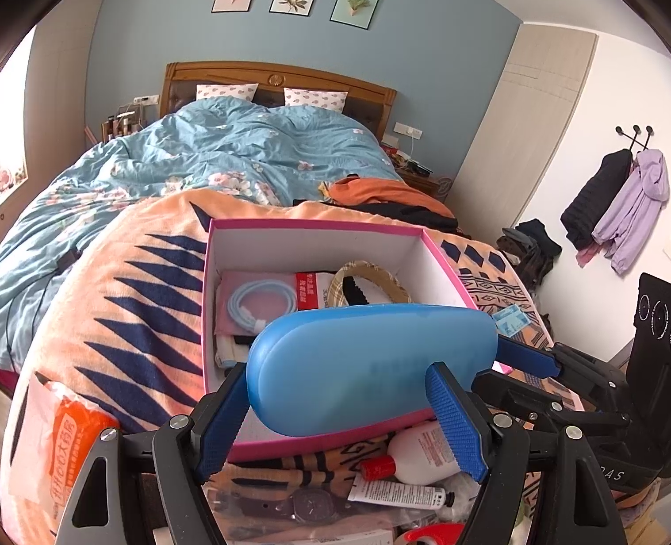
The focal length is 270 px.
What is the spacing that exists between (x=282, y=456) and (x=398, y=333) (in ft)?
0.60

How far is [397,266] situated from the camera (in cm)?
43.2

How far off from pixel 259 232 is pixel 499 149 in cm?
222.5

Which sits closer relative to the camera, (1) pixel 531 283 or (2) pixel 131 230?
(2) pixel 131 230

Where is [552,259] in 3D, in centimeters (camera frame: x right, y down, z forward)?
(133.8, -11.4, 129.3)

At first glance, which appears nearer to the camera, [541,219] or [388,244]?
[388,244]

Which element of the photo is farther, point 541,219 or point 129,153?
point 541,219

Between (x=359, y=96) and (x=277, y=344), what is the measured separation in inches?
83.28

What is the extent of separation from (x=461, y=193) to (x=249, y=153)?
6.379ft

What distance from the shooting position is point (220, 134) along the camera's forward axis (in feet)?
3.80

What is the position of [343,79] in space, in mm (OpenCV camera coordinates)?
(49, -1431, 1649)

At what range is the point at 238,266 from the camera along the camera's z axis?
342 millimetres

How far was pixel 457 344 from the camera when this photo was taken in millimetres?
124

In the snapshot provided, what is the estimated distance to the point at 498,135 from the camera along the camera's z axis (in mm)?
1740

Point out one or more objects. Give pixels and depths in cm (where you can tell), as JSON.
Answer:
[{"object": "coiled blue cable", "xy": [260, 303]}, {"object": "watch", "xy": [313, 504], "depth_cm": 18.1}, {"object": "tube", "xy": [396, 491], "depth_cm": 19.2}, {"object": "orange patterned blanket", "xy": [132, 293], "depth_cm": 30.0}, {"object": "pink box", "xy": [321, 224], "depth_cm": 33.6}, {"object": "blue oval glasses case", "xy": [366, 363]}]

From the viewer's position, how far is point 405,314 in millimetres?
112

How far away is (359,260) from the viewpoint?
0.40 meters

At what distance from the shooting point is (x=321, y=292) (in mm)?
346
